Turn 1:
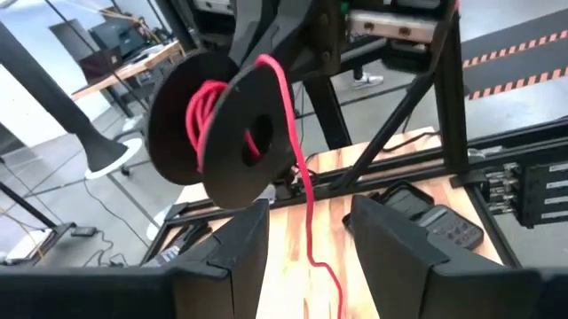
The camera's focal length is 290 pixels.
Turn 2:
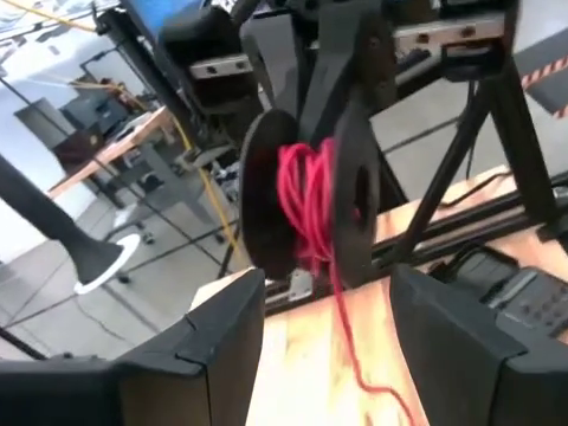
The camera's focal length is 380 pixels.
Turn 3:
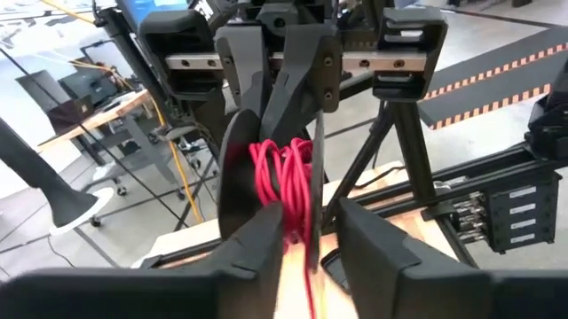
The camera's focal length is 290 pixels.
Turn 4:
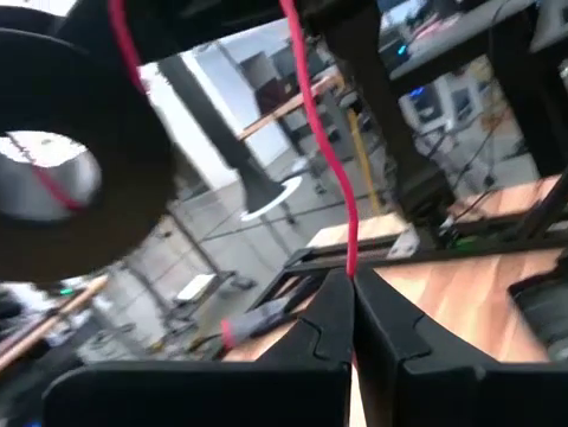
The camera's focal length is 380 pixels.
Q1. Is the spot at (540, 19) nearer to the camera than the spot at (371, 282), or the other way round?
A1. It's the spot at (371, 282).

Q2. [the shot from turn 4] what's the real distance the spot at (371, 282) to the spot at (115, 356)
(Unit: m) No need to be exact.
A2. 3.1 m

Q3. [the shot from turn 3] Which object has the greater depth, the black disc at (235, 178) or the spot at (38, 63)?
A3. The spot at (38, 63), it's more distant.

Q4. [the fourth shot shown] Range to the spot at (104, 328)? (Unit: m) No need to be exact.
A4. The spot at (104, 328) sits about 2.8 m away.

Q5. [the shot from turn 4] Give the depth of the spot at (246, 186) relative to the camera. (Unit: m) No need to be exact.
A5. It's about 2.2 m away.

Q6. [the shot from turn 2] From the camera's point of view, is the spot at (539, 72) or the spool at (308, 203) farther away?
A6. The spot at (539, 72) is further.

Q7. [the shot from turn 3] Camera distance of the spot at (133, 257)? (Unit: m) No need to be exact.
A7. Maybe 2.4 m.

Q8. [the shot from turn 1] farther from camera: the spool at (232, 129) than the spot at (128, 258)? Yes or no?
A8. no

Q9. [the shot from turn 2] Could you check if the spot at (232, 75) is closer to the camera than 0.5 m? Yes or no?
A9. yes

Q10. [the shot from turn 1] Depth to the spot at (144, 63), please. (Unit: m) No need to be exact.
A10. Its depth is about 2.5 m.

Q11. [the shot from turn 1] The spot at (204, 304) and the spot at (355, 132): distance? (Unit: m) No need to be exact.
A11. Somewhere around 2.3 m.

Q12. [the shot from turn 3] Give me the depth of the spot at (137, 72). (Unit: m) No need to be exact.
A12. 0.9 m.

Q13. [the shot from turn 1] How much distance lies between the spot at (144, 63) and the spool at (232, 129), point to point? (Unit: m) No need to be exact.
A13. Straight line: 2.8 m.

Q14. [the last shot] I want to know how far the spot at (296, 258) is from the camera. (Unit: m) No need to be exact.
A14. Maybe 0.9 m.

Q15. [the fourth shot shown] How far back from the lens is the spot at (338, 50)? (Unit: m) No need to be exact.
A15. Roughly 0.4 m from the viewpoint.

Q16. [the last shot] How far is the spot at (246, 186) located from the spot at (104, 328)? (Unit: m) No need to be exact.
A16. 1.5 m

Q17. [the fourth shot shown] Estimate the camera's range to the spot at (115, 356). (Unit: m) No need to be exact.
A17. Looks like 2.8 m.

